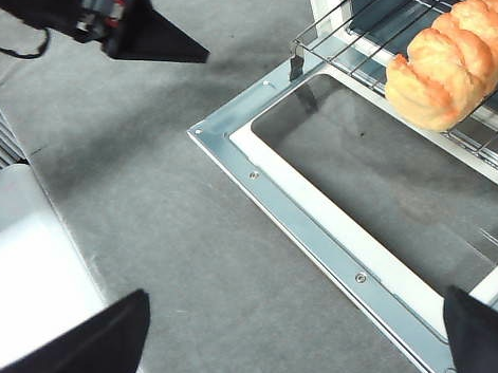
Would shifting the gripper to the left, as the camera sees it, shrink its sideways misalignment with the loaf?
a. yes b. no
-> b
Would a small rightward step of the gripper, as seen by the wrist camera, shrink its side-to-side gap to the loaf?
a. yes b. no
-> a
